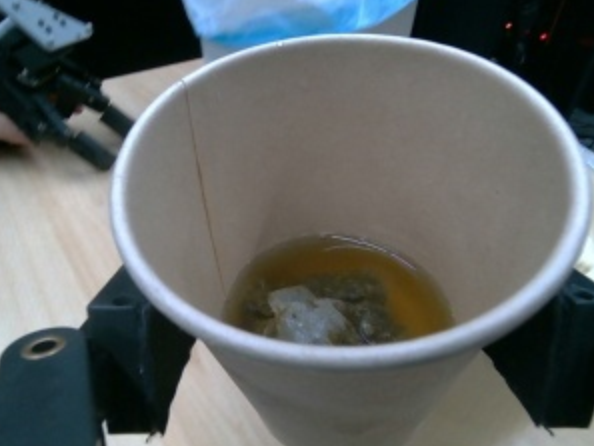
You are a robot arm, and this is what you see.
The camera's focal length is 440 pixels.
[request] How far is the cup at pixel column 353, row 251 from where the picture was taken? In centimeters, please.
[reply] 14.3 cm
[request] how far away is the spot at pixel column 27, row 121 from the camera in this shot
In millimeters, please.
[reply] 375 mm
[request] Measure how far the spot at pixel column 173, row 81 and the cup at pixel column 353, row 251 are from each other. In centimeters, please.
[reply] 52.7 cm
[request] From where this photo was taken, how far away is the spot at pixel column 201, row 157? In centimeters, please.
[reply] 9.2 cm
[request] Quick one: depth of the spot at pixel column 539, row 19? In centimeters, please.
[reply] 188.3 cm
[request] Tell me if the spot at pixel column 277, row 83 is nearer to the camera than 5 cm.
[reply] No
